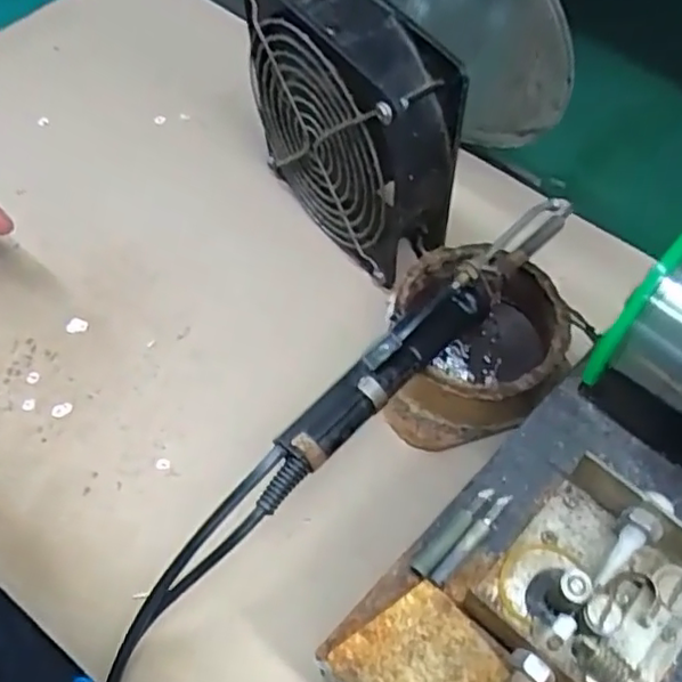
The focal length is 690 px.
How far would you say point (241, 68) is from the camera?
0.491 metres

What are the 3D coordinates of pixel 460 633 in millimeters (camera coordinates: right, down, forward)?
(39, 96, 213)

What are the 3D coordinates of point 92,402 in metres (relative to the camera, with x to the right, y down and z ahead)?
(-0.123, 0.033, 0.352)

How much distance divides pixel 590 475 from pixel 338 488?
12.9 cm

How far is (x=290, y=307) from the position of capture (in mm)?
393

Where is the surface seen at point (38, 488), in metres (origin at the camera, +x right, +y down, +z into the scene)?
(-0.142, 0.072, 0.327)

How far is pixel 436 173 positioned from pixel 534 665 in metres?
0.216

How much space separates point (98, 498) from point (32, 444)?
46 mm

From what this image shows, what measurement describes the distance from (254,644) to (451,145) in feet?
0.781

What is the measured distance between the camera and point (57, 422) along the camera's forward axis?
0.343 m

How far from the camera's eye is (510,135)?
0.402m

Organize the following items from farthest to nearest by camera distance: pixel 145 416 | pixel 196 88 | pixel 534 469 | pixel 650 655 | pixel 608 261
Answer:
pixel 196 88
pixel 608 261
pixel 145 416
pixel 534 469
pixel 650 655

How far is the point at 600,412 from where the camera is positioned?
0.263 m

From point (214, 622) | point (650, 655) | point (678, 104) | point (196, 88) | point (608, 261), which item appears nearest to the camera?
point (650, 655)

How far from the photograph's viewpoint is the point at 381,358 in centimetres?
29.5

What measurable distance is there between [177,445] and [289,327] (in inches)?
3.60

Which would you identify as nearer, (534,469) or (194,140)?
(534,469)

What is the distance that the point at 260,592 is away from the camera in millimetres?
294

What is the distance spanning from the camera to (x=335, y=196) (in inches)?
14.58

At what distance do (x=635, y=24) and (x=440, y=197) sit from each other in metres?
0.370

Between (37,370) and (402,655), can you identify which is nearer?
(402,655)

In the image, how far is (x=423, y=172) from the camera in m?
0.324

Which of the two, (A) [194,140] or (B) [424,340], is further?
(A) [194,140]
